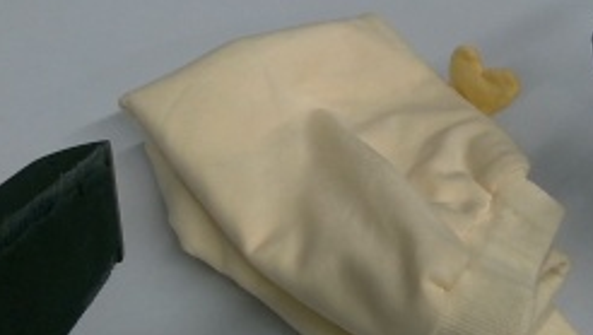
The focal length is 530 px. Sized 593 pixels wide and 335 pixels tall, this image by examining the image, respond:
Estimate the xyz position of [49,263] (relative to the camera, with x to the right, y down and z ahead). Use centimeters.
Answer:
(-3.2, 1.2, 7.1)

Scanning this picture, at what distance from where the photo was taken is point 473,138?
25.0 cm

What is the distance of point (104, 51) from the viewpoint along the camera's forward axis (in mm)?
296

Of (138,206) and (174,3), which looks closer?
(138,206)

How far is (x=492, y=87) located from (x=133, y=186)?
18.6cm

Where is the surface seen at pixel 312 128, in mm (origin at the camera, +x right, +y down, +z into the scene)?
(8, -19, 256)

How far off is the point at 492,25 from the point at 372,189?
0.266 m

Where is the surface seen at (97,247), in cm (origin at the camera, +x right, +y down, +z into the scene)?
(-3.0, 1.2, 8.1)

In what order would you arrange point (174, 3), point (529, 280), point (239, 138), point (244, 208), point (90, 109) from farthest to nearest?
point (174, 3) > point (90, 109) > point (239, 138) > point (244, 208) > point (529, 280)

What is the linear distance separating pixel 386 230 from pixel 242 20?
0.203 m

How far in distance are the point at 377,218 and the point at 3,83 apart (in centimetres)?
20.2

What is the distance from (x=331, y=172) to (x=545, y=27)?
0.985ft

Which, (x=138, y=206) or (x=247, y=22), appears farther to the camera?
(x=247, y=22)

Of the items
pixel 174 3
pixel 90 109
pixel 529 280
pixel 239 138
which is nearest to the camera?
pixel 529 280

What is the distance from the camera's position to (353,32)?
0.973 feet

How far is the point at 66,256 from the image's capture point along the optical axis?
0.074 meters

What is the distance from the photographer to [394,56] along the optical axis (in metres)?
0.295

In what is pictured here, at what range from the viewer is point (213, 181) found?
217 millimetres

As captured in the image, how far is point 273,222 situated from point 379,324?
58mm

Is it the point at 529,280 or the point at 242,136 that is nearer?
the point at 529,280

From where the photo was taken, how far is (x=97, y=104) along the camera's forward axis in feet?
0.899

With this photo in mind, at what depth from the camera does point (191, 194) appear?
0.737 ft

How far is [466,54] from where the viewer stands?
0.915 feet
